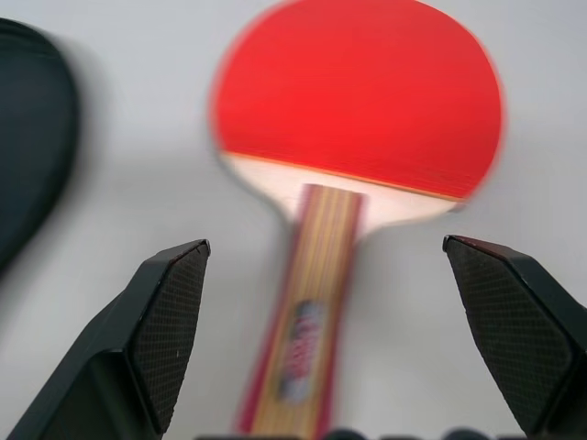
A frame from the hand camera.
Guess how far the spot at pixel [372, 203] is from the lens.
around 16.2 cm
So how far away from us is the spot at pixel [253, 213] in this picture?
around 16.5 cm
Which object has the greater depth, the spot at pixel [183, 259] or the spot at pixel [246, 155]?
the spot at pixel [246, 155]
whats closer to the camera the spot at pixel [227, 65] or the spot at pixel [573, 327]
the spot at pixel [573, 327]
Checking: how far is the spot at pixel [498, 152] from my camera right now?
around 17.2 cm
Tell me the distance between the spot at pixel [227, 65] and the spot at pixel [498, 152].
around 14.6 cm
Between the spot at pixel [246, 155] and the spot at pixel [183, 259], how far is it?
around 9.8 cm
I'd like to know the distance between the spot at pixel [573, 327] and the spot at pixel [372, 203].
around 10.5 cm
